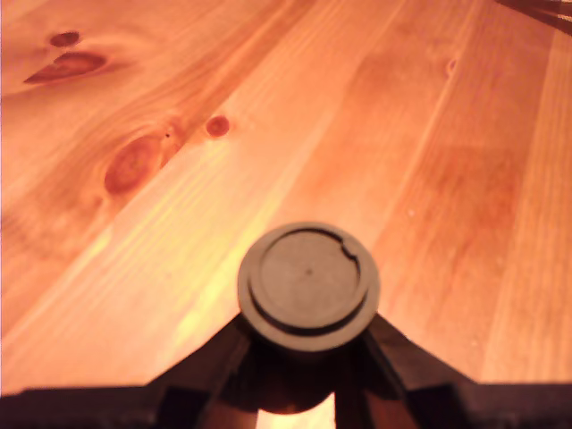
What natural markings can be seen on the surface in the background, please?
Wood grain and dark reddish knots

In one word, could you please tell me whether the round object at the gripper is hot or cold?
Unknown

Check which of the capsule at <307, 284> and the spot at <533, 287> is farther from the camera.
the spot at <533, 287>

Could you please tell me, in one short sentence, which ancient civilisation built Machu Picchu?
Machu Picchu was built by the Inca.

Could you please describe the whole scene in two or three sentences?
A round, greyish object with a raised rim is at the dark gripper at the bottom of the view. Behind it is a warm orange-brown wooden surface with visible grain and several knots. The surface looks otherwise mostly empty, with a dark shape in the upper right corner.

